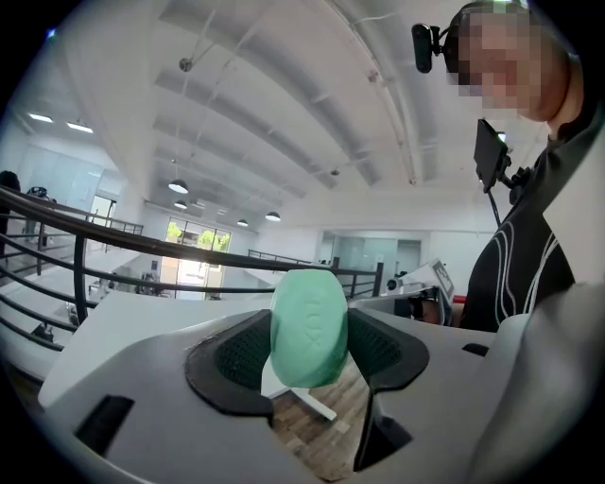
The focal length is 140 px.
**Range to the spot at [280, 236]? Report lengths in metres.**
6.88 m

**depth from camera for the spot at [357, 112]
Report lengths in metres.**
2.04 m

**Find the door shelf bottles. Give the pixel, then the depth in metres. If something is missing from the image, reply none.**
none

